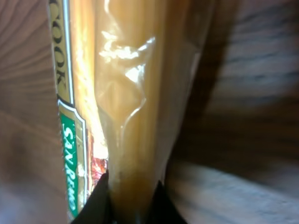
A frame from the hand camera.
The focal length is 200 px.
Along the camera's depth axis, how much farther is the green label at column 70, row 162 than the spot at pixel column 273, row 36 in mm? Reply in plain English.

The offset in depth of the green label at column 70, row 162 relative to the spot at pixel column 273, row 36 is 29mm.

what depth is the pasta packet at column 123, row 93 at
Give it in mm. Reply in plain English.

From where the picture was taken, the pasta packet at column 123, row 93 is about 60mm away.

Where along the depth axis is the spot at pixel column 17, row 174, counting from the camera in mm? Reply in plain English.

The range from the camera to the spot at pixel column 17, row 174 is 270mm.

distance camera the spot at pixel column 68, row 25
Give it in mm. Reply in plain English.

The z-distance from the camera to the spot at pixel column 68, row 25 is 75mm.

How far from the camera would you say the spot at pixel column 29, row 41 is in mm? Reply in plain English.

Relative to the camera, the spot at pixel column 29, row 41 sits at a depth of 152mm.

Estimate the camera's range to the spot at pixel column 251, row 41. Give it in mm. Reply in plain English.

Relative to the camera, the spot at pixel column 251, row 41 sits at a depth of 75mm.

